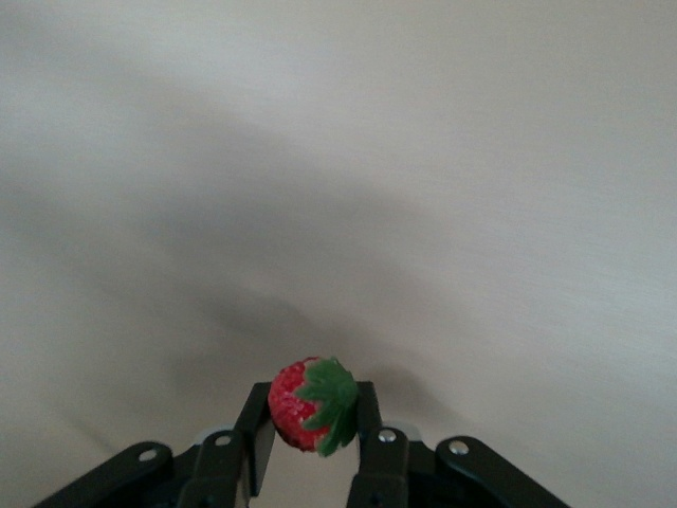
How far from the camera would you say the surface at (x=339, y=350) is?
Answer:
198 mm from the camera.
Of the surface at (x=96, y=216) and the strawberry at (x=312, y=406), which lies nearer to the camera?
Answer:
It looks like the strawberry at (x=312, y=406) is nearer.
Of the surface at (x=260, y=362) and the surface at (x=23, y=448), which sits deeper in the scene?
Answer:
My answer is the surface at (x=23, y=448).
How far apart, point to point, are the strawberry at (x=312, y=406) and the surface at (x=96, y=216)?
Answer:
178 mm
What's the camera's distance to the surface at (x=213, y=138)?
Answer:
About 216 mm.
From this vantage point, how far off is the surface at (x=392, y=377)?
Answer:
The camera is 192 mm from the surface at (x=392, y=377).
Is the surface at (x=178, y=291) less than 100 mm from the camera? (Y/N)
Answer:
N.
